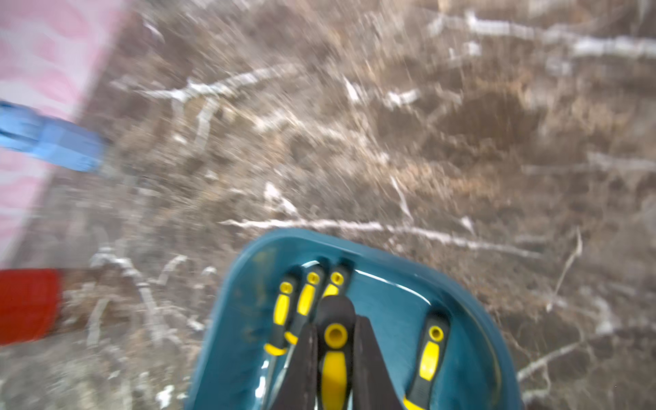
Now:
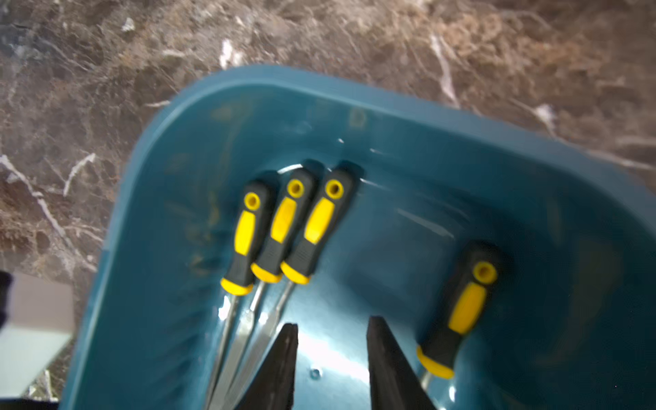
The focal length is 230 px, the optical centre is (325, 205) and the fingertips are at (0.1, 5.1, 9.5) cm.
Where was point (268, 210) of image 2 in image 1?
[296, 293]
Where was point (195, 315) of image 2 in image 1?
[245, 373]
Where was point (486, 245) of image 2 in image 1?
[437, 314]
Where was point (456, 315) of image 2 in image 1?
[423, 366]
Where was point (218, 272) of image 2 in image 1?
[262, 338]
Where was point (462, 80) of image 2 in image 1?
[412, 203]
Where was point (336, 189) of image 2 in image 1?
[338, 278]
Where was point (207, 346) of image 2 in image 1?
[253, 400]
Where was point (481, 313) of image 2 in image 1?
[439, 363]
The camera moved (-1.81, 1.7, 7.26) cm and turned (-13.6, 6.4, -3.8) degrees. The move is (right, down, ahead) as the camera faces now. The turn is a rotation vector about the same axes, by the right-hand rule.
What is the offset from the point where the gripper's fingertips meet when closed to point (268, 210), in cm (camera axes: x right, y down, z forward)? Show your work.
In image 1: (296, 293)
Lens distortion: small, but non-square pixels can throw off triangulation
Depth by eye ≈ 12.4 cm
Right of the camera = (x - centre x) × depth / focal length = (268 - 325) × 12.4 / 230 = -3.1 cm
Down from the camera = (y - centre y) × depth / focal length = (210 - 205) × 12.4 / 230 = 0.3 cm
From the fingertips = (right, down, depth) - fingertips = (-3.1, 0.3, 12.4) - (0.1, 5.1, 9.5) = (-3.2, -4.8, 2.9) cm
Between the fingers? no
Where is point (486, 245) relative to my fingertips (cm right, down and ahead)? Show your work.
In image 1: (437, 314)
Lens distortion: small
Without the rotation = (437, 314) rotated by (13.6, -6.4, 3.8) degrees = (395, 255)
Disparity in x = 395 - 486 = -91 px
Pixels from centre = 395 - 325 = 70 px
Depth = (focal length × move right - pixels from centre × move ahead) / disparity = (230 × (-1.81) - 70 × 7.26) / (-91) = (-416.3 - 508.2) / (-91) = -924.5 / (-91) = 10.2 cm
Right of the camera = (x - centre x) × depth / focal length = (486 - 325) × 10.2 / 230 = 7.1 cm
Down from the camera = (y - centre y) × depth / focal length = (245 - 205) × 10.2 / 230 = 1.8 cm
From the fingertips = (right, down, depth) - fingertips = (7.1, 1.8, 10.2) - (0.1, 5.1, 9.5) = (7.0, -3.3, 0.7) cm
Between the fingers? no
